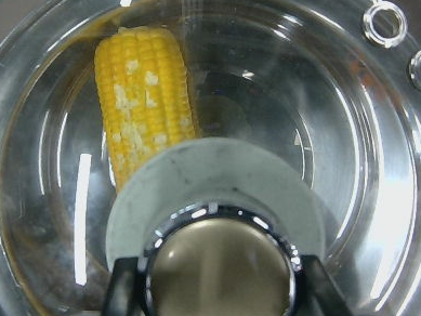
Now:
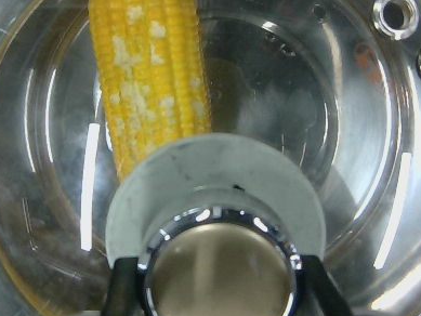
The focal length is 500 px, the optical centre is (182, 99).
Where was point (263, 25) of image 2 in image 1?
[242, 74]
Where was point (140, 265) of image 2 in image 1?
moved
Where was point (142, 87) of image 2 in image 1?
[139, 126]
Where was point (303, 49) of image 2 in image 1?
[278, 94]
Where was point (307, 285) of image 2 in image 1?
on the gripper
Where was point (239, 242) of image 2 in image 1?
moved
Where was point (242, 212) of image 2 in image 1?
moved
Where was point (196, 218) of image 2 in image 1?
moved
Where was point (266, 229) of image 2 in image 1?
moved
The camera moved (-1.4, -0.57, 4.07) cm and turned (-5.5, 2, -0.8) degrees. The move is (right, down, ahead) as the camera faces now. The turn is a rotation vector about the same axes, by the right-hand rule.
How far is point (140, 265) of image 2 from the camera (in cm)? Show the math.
Same point in image 1: it moved, so can't triangulate
Depth by eye ≈ 13.5 cm
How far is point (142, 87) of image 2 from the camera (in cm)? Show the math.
Same point in image 1: (139, 126)
Lens distortion: small
Without the rotation = (139, 126) rotated by (5.5, -2, 0.8) degrees = (121, 77)
Parallax in x = 121 − 142 = -21 px
Pixels from centre = 121 − 182 = -61 px
Depth = (focal length × move right − pixels from centre × move ahead) ÷ parallax = (500 × (-1.4) − (-61) × 4.07) ÷ (-21) = (-700 − (-248.27)) ÷ (-21) = -451.73 ÷ (-21) = 21.5 cm
